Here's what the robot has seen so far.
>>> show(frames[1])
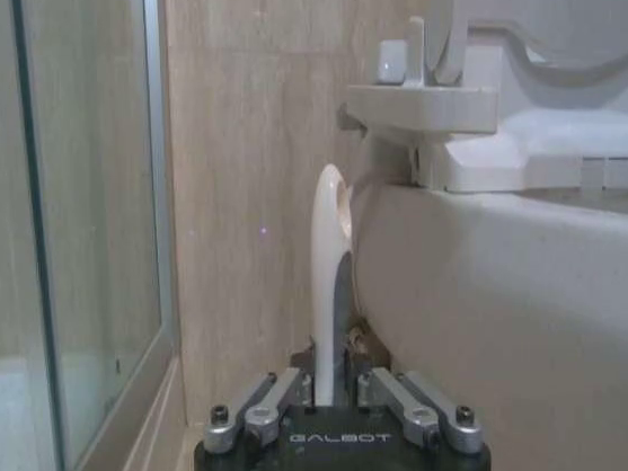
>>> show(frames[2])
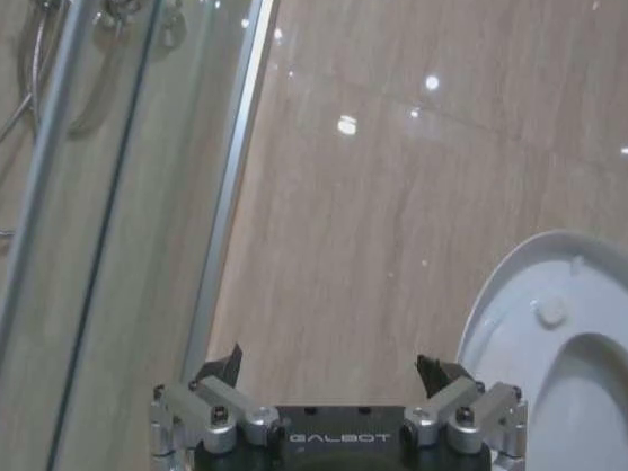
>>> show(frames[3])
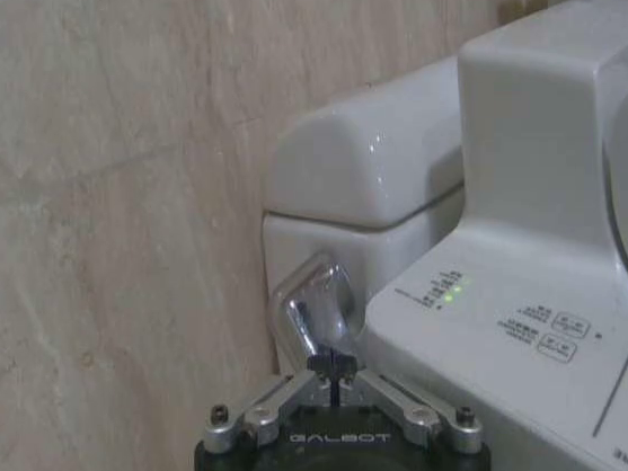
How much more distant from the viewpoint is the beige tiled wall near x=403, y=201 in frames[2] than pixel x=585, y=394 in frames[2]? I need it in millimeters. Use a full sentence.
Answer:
The offset in depth of the beige tiled wall near x=403, y=201 in frames[2] relative to pixel x=585, y=394 in frames[2] is 234 millimetres.
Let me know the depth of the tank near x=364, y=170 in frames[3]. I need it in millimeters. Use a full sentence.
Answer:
Measured from the camera, the tank near x=364, y=170 in frames[3] is 286 millimetres away.
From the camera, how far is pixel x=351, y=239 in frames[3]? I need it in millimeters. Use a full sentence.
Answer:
From the lens, pixel x=351, y=239 in frames[3] is about 304 millimetres away.
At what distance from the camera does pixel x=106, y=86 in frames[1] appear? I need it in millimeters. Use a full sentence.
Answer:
The camera depth at pixel x=106, y=86 in frames[1] is 495 millimetres.
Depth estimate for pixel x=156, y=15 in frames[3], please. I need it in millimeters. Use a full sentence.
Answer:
In camera coordinates, pixel x=156, y=15 in frames[3] has a depth of 324 millimetres.
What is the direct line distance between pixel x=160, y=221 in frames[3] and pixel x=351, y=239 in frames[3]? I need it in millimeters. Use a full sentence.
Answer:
Pixel x=160, y=221 in frames[3] and pixel x=351, y=239 in frames[3] sit about 173 millimetres from each other.
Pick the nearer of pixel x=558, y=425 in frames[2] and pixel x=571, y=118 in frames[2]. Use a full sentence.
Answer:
Between pixel x=558, y=425 in frames[2] and pixel x=571, y=118 in frames[2], the one that comes first in depth is pixel x=558, y=425 in frames[2].
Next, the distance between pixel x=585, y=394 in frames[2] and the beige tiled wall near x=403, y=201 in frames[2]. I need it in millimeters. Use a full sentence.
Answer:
Measured point to point, pixel x=585, y=394 in frames[2] and the beige tiled wall near x=403, y=201 in frames[2] are 380 millimetres apart.
